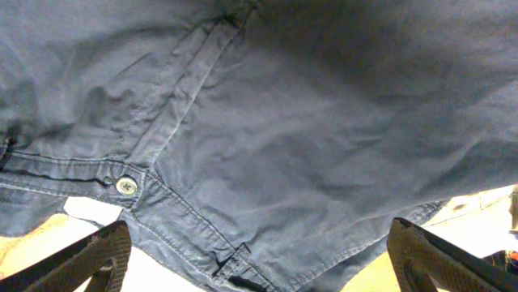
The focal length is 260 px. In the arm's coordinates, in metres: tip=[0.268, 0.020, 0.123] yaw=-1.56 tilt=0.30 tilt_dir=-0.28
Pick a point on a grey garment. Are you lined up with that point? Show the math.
Grey garment: at (297, 118)
Going straight down, the gripper lands at: (243, 162)
Gap right in the image: about 0.046 m
Gap up in the image: about 0.040 m
Image right, in the arm's axes = (cos(yaw), sin(yaw)) = (cos(-1.56), sin(-1.56)) = (0.011, -1.000)
Image up, in the arm's axes = (-sin(yaw), cos(yaw)) = (1.000, 0.011)
Move = gap right * image right + gap up * image up = 0.046 * (0.011, -1.000) + 0.040 * (1.000, 0.011) = (0.041, -0.046) m
Goal = tip + move = (0.268, 0.020) + (0.041, -0.046) = (0.309, -0.026) m
Length of the move = sqrt(0.041^2 + (-0.046)^2) = 0.062 m
Lined up (within 0.02 m)? 0.062 >= 0.02, so no
